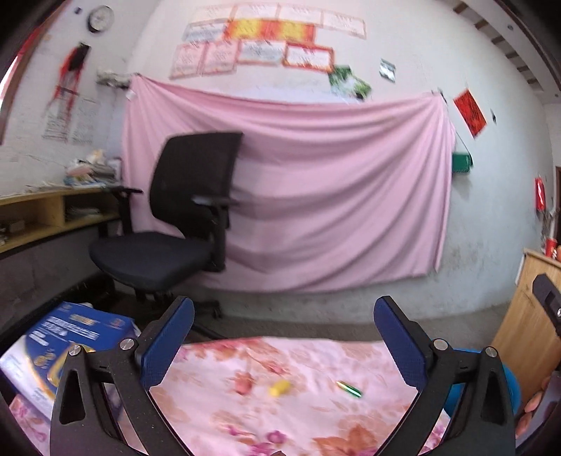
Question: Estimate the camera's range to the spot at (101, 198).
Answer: About 73.0 cm

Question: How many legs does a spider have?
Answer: Eight legs

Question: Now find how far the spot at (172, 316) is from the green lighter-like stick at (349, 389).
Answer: About 29.2 cm

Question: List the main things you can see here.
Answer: Office chair, pink cloth, floral tablecloth, blue box, wooden shelf, wall papers, gripper

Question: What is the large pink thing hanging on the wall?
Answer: It is a sheet of pink cloth draped across the wall.

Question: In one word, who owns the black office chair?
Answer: Unknown

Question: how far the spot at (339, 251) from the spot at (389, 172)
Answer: About 50.6 cm

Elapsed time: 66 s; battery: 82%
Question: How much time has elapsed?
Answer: 66 seconds

